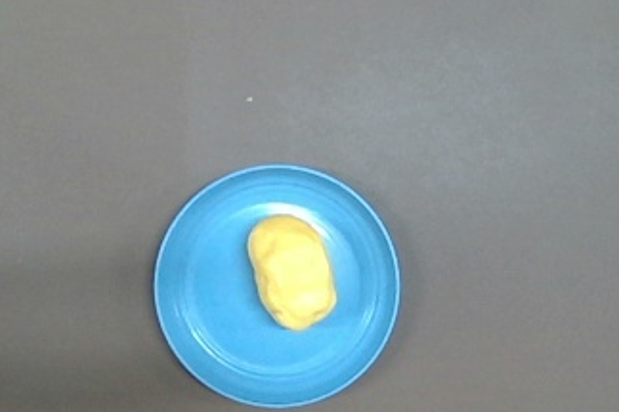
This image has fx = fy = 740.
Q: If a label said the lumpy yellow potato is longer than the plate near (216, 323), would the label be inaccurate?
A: Yes
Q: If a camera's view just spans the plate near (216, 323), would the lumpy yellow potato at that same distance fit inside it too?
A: Yes
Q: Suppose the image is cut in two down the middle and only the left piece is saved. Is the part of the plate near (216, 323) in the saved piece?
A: Yes
